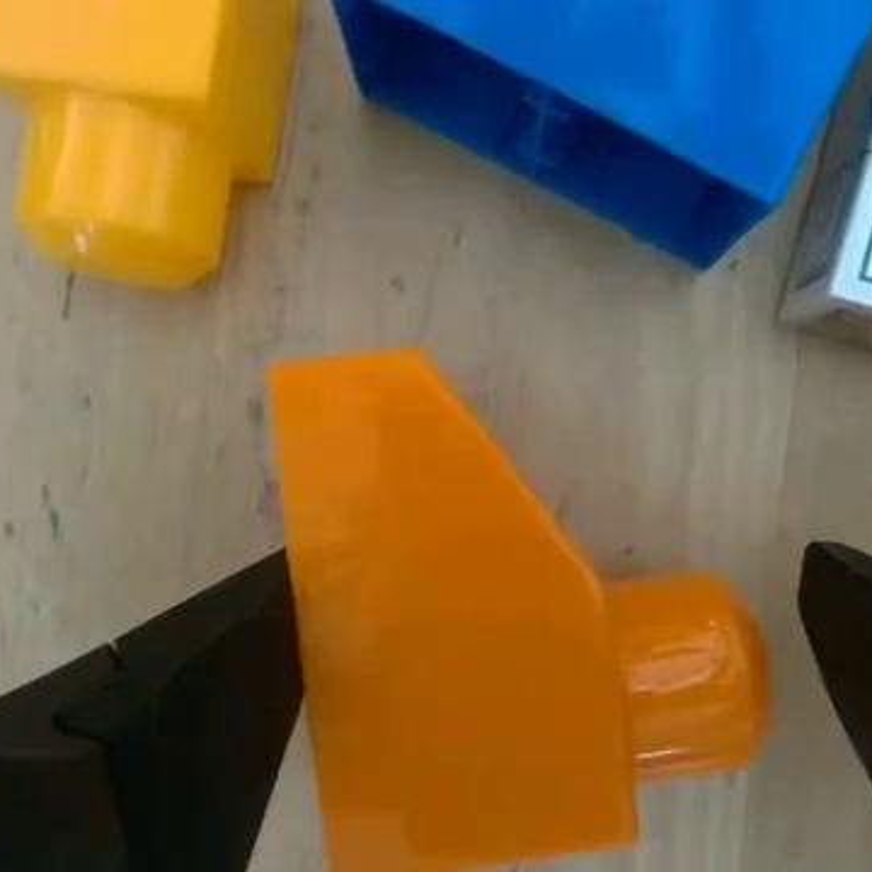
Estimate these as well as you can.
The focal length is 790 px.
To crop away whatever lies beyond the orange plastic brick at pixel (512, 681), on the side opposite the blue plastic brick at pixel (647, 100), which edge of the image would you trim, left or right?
Left
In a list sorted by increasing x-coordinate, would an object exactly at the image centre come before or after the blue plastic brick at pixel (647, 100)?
Before
